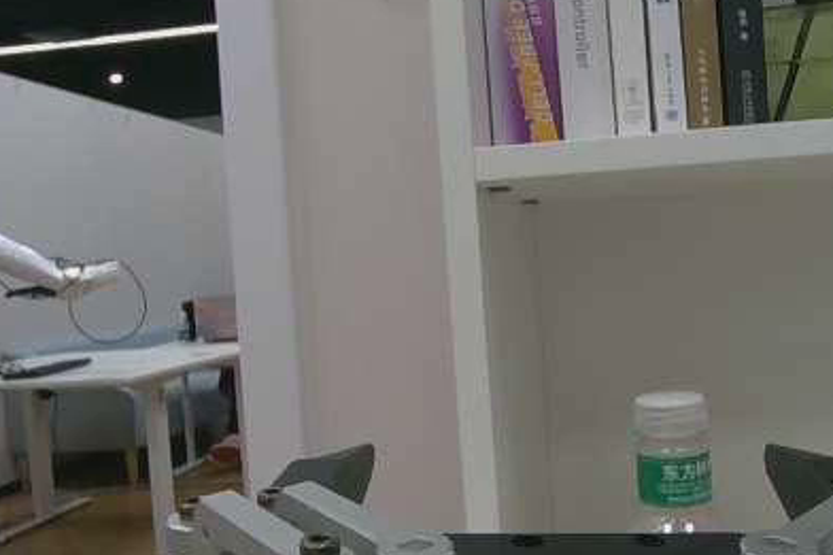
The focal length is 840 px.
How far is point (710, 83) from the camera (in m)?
0.474
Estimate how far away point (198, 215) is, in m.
5.421
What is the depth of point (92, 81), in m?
6.472
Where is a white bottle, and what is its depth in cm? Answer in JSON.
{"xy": [674, 471], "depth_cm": 44.9}
